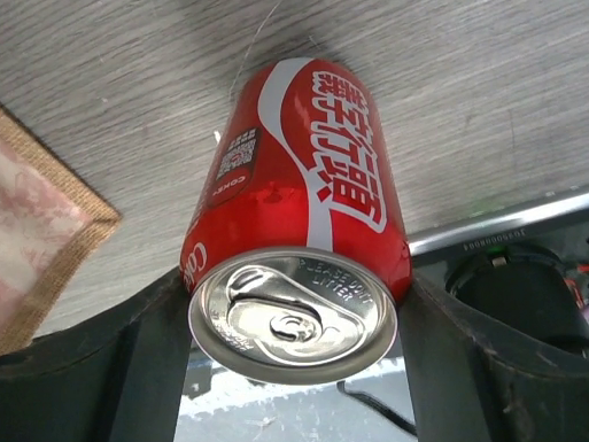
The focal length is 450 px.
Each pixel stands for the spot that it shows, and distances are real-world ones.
How far off is the point at <45, 71> from the point at <194, 47>? Roughly 2.7 in.
How far off is the point at <173, 194> from the point at <122, 17>? Roughly 3.6 in.
How far off is the point at <246, 276> from the point at <504, 113>? Roughly 6.3 in.
Which one is closer up, the point at <173, 194> or the point at <45, 71>? The point at <45, 71> is in front.
am i right that the point at <167, 285> is further from camera than the point at <122, 17> no
Which is more close to camera, the point at <246, 276> or the point at <194, 47>? Looks like the point at <246, 276>.
Depth to the point at <504, 113>, please. 8.1 in.
